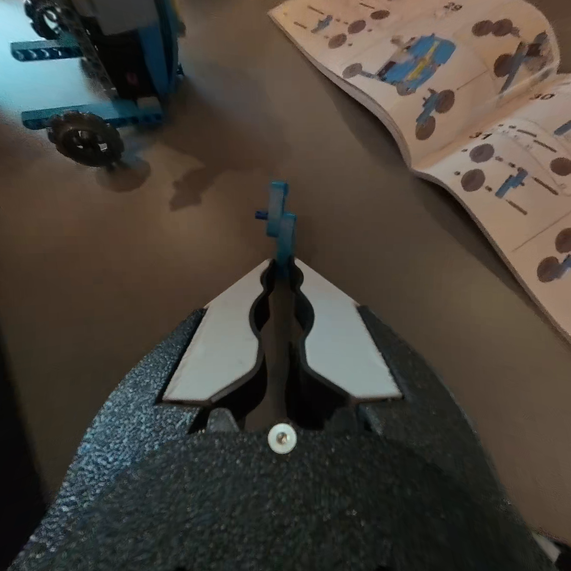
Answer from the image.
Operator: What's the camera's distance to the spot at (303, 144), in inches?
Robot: It's roughly 6.9 in from the lens.
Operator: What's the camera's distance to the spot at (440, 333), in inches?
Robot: It's roughly 5.6 in from the lens.
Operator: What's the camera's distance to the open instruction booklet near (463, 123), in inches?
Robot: It's roughly 6.3 in from the lens.
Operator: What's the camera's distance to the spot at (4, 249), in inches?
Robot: It's roughly 6.9 in from the lens.
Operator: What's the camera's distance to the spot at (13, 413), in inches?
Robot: It's roughly 5.8 in from the lens.
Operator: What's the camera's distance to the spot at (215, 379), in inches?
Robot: It's roughly 2.7 in from the lens.
